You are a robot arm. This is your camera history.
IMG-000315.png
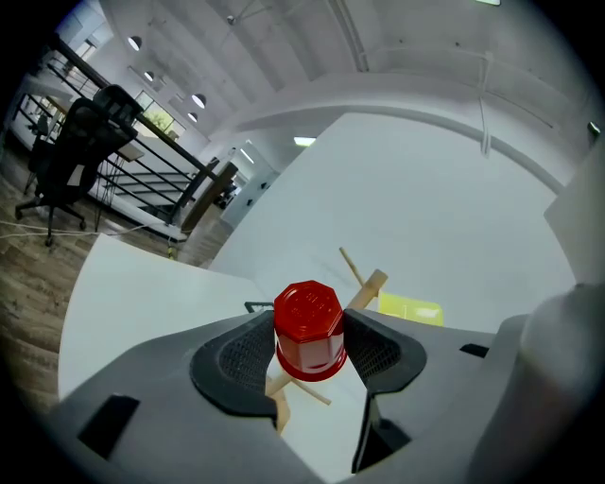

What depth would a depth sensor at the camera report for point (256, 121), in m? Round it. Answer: 1.94
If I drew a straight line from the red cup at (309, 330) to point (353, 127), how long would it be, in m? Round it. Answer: 1.18
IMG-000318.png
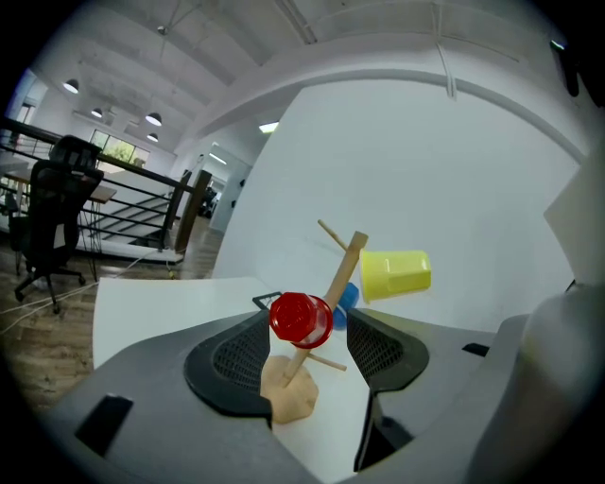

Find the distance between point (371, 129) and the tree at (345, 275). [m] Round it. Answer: 0.69
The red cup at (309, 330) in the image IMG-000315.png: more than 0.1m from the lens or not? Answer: Nope
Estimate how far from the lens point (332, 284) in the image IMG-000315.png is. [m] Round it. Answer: 0.51
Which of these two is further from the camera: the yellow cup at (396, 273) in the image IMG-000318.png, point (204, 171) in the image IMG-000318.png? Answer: point (204, 171) in the image IMG-000318.png
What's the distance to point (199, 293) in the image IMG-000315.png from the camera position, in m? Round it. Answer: 0.35
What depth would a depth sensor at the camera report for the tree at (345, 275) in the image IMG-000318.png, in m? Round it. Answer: 0.19
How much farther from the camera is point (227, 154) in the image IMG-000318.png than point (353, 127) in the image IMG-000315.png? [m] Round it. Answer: 2.61
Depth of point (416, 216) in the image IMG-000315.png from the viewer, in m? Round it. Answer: 0.46
